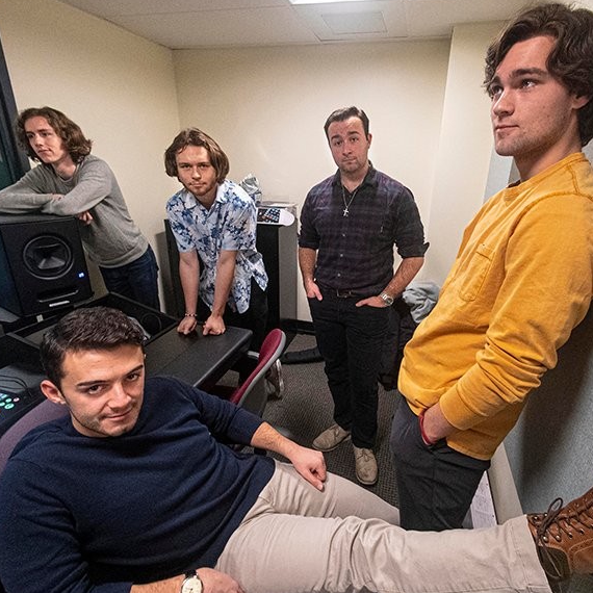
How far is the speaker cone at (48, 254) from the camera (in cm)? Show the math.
Endpoints: (22, 256), (72, 256)
Physical size ≈ 20.7 cm
Size in the image = 72 - 22 = 50 px
Focal length ≈ 360 px
Distance = focal length * physical size / size in the image = 360 * 20.7 / 50 = 149.0 cm
